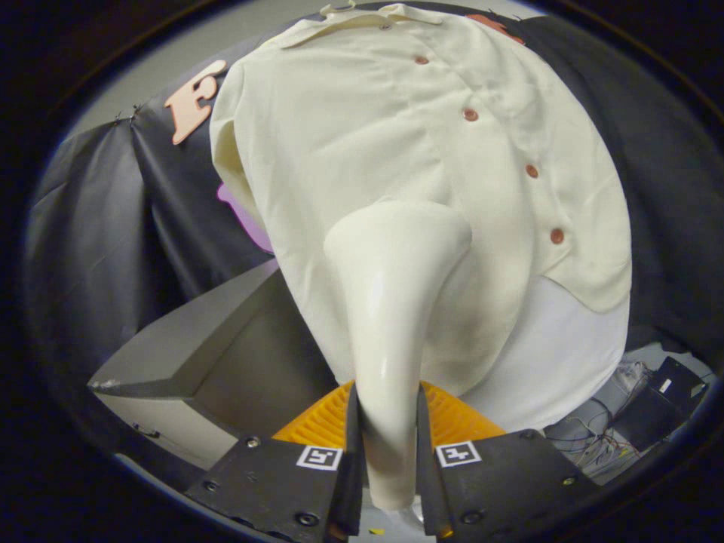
From the camera, how far is the spot at pixel (484, 236)?
183 mm
The spot at pixel (538, 188) is how far from the camera?
171 mm
What's the camera's distance to the spot at pixel (274, 121)?
176 mm
Report the point-to-point distance between the spot at pixel (484, 236) and the spot at pixel (375, 354).
141 mm
In terms of distance from the camera, does the spot at pixel (375, 354) exceed the spot at pixel (517, 296)?
No
Let me check the distance from the spot at pixel (274, 121) to the spot at pixel (480, 169).
189 mm
